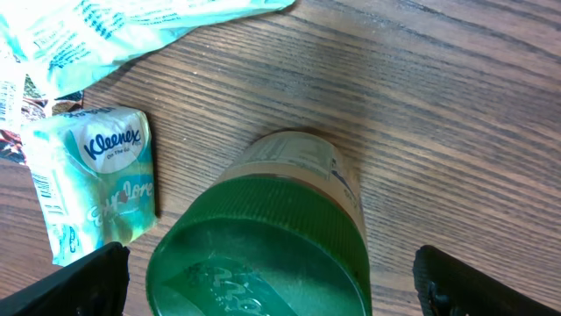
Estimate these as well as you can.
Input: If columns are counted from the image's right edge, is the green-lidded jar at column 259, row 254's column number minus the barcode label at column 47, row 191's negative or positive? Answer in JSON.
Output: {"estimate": "negative"}
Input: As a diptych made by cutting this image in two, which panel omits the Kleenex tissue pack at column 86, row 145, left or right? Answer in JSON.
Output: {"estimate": "right"}
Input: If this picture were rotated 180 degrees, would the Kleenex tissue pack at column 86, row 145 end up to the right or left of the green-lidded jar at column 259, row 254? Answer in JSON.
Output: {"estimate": "right"}
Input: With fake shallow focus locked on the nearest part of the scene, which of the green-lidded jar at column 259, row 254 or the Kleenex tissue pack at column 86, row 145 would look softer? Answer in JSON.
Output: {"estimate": "the Kleenex tissue pack"}
